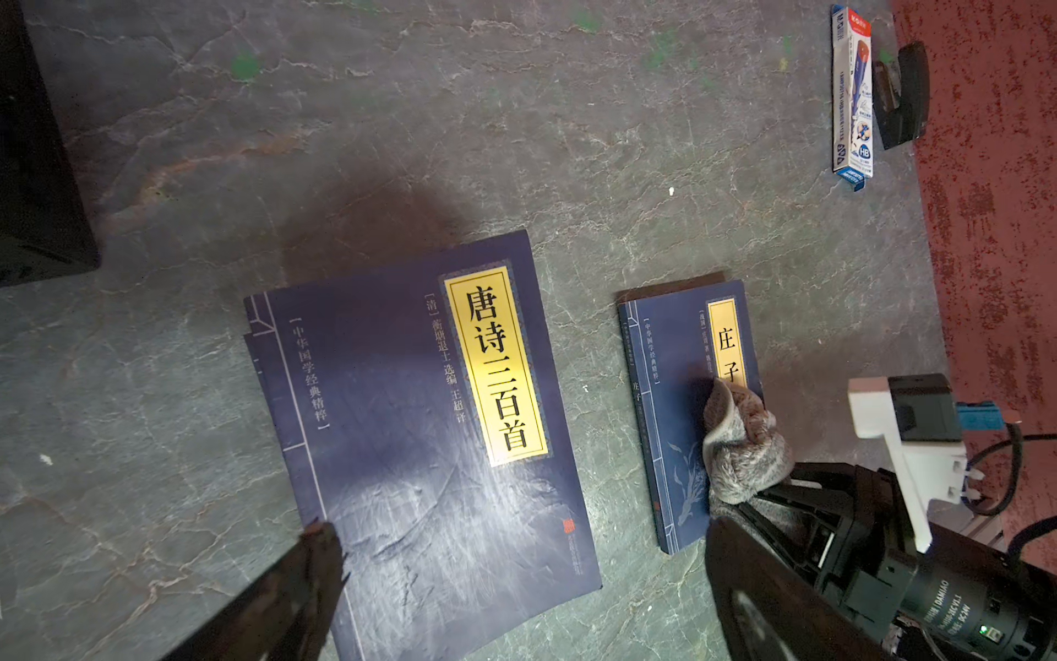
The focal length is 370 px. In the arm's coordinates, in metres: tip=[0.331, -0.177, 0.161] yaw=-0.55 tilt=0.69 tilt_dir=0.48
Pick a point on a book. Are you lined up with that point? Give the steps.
Book: pixel (405, 361)
Going straight down, the gripper lands at: (448, 459)
Gap right in the picture ≈ -0.021 m
Gap up in the picture ≈ 0.044 m
Picture right, in the arm's axes = (cos(yaw), sin(yaw)) = (cos(-0.55), sin(-0.55)) = (0.853, -0.523)
Picture up, in the arm's axes = (-sin(yaw), cos(yaw)) = (0.523, 0.853)
Move = gap right · picture right + gap up · picture up = -0.021 · (0.853, -0.523) + 0.044 · (0.523, 0.853) = (0.005, 0.049) m
Target = tip + move = (0.331, -0.177) + (0.005, 0.049) = (0.336, -0.128) m
Distance to move = √(0.005² + 0.049²) = 0.049 m
Lined up (within 0.02 m)? 0.049 ≥ 0.02, so no
